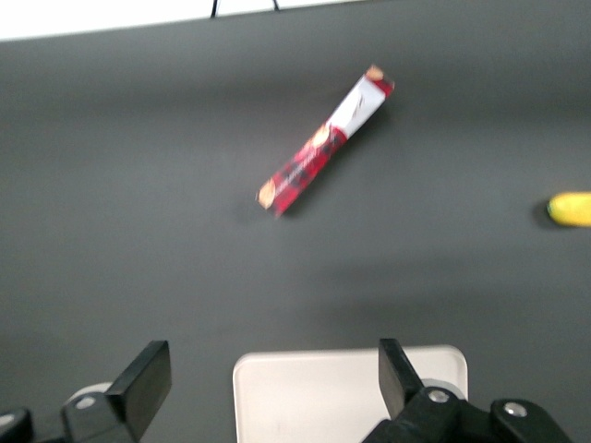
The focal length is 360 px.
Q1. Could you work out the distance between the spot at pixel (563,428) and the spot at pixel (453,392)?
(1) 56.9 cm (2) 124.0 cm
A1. 1

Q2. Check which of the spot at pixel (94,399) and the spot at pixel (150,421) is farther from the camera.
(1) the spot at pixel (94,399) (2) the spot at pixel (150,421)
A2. 2

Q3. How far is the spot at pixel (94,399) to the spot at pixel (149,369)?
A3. 2.4 cm

